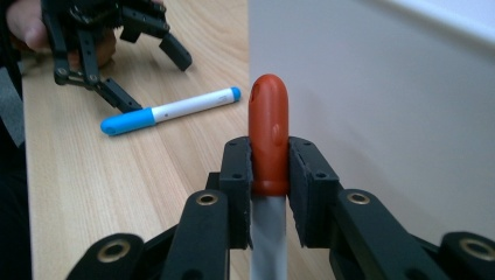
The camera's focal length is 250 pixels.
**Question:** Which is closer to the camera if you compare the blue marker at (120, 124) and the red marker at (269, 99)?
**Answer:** The red marker is nearer the lens.

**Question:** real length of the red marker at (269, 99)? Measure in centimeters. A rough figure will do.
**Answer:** 5 cm or so.

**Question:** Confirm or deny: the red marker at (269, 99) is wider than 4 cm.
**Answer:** no

